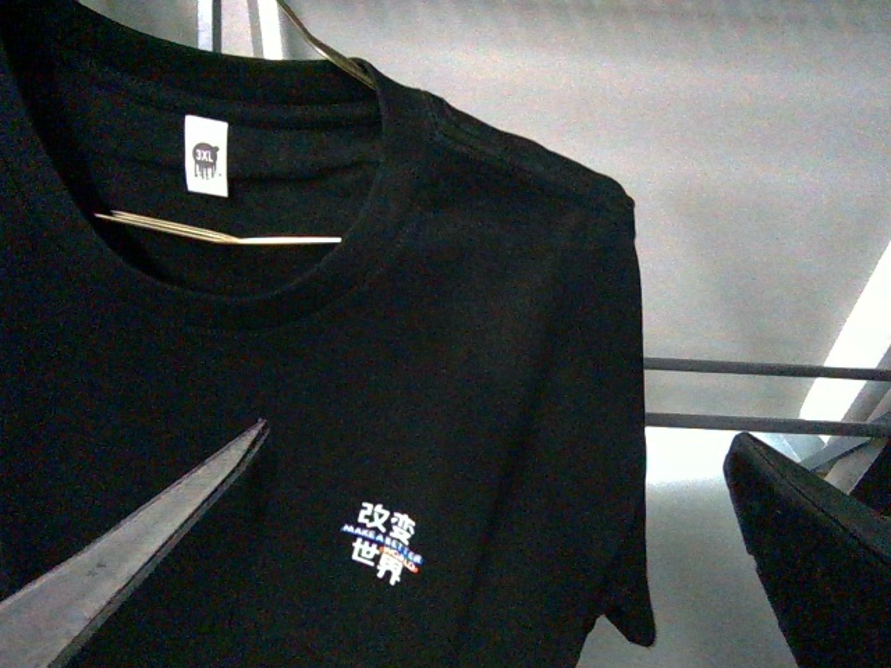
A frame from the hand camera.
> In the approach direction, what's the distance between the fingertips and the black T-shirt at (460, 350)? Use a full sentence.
The approach-axis offset between the TCP and the black T-shirt at (460, 350) is 14.8 centimeters.
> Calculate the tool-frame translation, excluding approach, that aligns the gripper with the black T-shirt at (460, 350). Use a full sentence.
The in-plane displacement from the gripper axis to the black T-shirt at (460, 350) amounts to 0.3 centimeters to the left and 6.9 centimeters down.
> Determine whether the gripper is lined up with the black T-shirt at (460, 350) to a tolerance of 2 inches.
nope
